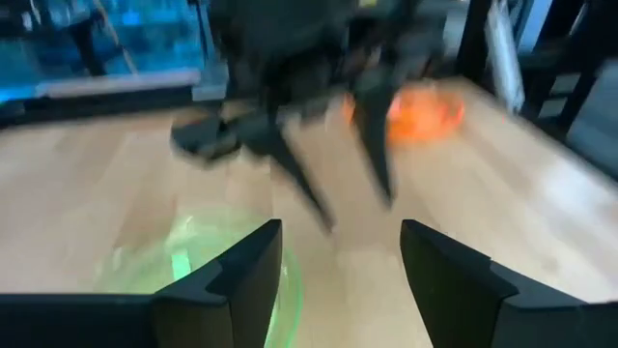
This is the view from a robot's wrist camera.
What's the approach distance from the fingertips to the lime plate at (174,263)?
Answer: 11.5 centimetres
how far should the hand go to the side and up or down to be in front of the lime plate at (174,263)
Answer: 12.1 centimetres to the left, 9.6 centimetres down
